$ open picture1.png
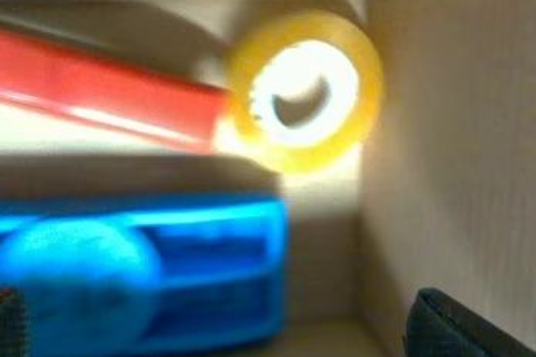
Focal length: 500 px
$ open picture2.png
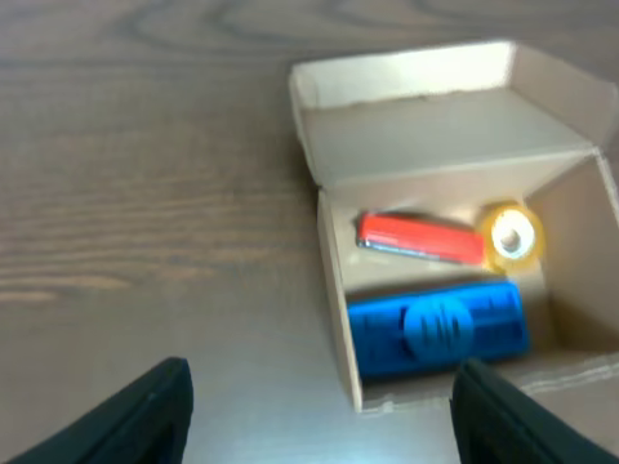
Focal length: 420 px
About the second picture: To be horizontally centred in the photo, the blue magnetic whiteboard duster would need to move left.
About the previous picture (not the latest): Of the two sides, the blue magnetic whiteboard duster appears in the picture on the left.
